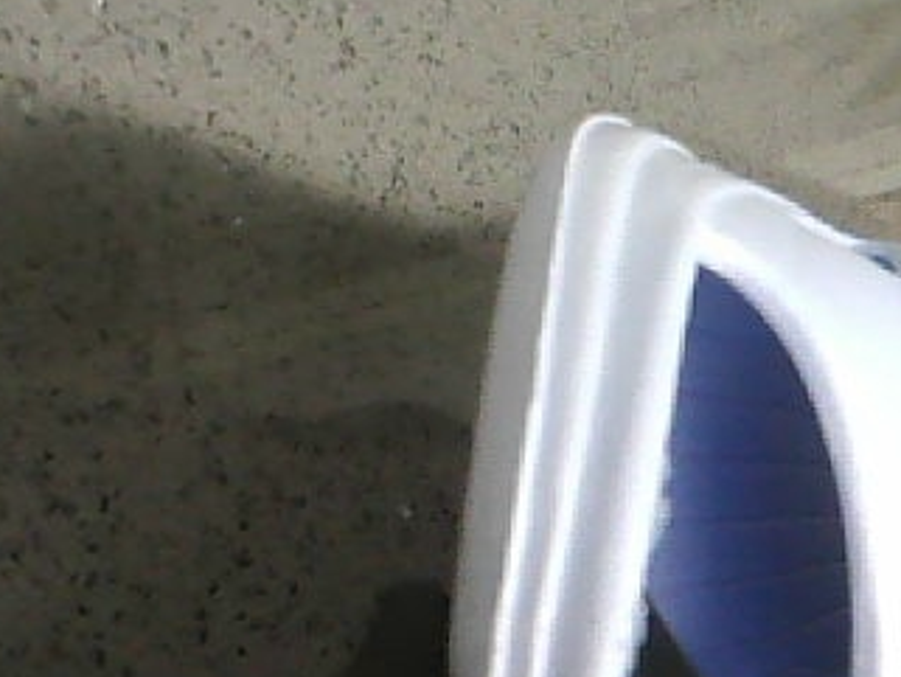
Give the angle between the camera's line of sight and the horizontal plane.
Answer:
Roughly 34 degrees
